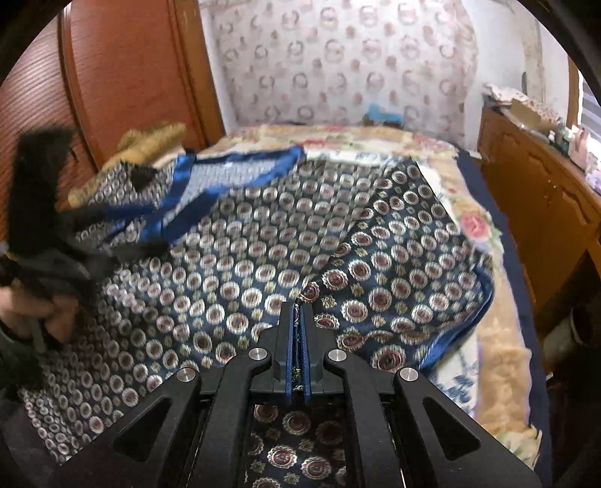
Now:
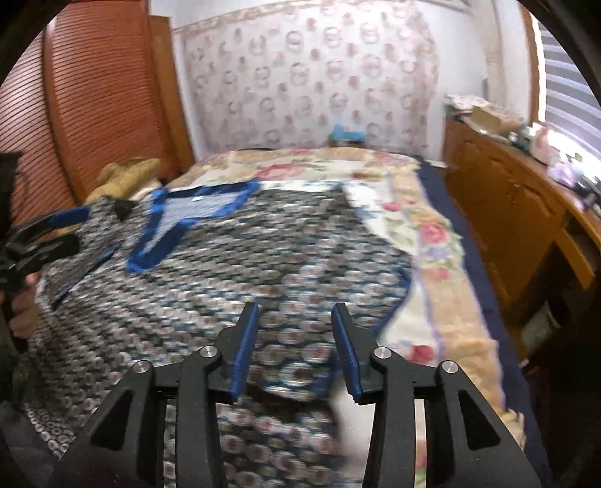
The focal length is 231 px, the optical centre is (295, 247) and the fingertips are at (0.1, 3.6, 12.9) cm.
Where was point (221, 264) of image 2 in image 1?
[257, 244]
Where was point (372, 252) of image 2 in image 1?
[445, 241]
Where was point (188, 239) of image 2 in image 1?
[215, 211]
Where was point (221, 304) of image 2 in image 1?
[257, 299]
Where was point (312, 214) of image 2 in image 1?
[368, 191]
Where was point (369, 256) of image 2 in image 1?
[443, 246]
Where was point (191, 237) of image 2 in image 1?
[219, 209]
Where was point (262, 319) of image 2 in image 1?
[311, 318]
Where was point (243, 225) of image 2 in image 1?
[285, 198]
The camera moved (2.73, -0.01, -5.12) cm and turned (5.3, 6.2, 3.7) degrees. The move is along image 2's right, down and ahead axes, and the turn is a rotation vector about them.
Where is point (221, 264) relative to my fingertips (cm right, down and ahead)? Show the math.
In image 1: (257, 244)
Lens distortion: too large to triangulate
Estimated depth: about 24.0 cm
Right of the camera: about -8.0 cm
Down from the camera: about 1.8 cm
Offset = (right, down, depth) - fingertips = (-8.0, 1.8, 24.0) - (0.1, 3.6, 12.9) = (-8.1, -1.8, 11.1) cm
If I closed now, would that point be between the fingertips? no
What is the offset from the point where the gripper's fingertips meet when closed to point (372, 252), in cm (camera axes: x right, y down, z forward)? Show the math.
In image 1: (445, 241)
Lens distortion: too large to triangulate
Estimated depth: about 23.3 cm
Right of the camera: about 8.0 cm
Down from the camera: about 0.5 cm
Offset = (right, down, depth) - fingertips = (8.0, 0.5, 23.3) - (0.1, 3.6, 12.9) = (7.9, -3.1, 10.4) cm
If I closed now, would that point be between the fingertips? no
